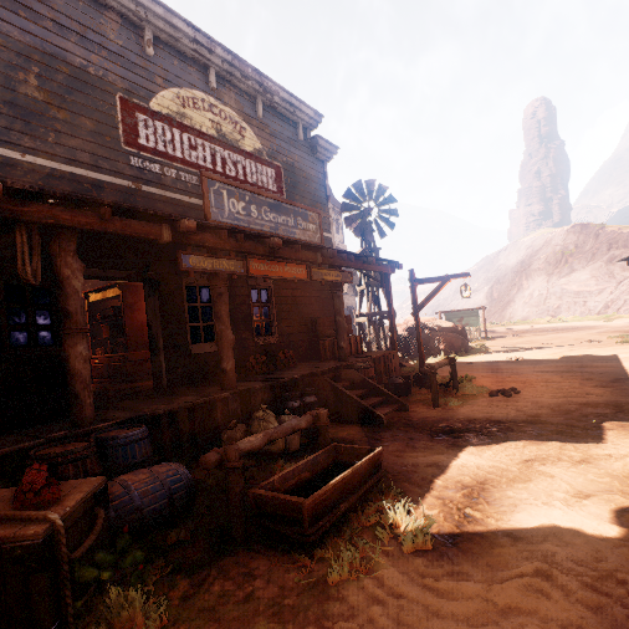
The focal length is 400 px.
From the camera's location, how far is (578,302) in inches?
1797

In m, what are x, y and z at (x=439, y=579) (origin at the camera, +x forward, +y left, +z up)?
(2.89, -0.92, -1.97)

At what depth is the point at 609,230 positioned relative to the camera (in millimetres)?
50024

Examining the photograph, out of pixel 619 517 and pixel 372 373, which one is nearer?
pixel 619 517

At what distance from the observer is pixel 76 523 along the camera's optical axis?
2.91 meters

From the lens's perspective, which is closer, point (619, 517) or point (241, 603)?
point (241, 603)

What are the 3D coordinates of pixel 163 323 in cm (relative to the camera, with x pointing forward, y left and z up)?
(793, 304, -20)

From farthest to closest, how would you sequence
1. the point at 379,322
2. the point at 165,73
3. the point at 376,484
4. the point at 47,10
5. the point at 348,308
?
the point at 348,308, the point at 379,322, the point at 165,73, the point at 47,10, the point at 376,484

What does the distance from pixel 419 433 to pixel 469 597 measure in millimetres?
4152

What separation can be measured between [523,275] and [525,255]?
893cm

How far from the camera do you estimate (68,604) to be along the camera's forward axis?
8.35ft

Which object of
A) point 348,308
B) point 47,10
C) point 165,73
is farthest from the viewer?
point 348,308

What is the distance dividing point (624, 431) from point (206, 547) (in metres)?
5.91

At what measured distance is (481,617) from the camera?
2496 mm

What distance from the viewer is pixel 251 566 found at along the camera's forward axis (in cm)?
328

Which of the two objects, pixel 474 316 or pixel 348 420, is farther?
pixel 474 316

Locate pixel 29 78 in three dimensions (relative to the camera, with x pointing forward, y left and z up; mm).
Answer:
(6448, 4577, 3763)

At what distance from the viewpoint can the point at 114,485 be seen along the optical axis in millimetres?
3786

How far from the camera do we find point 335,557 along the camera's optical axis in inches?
129

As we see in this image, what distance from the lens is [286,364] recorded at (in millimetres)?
10038

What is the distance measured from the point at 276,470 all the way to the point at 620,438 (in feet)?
15.7

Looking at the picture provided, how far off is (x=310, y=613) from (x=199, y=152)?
916 centimetres

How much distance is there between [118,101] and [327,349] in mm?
7285
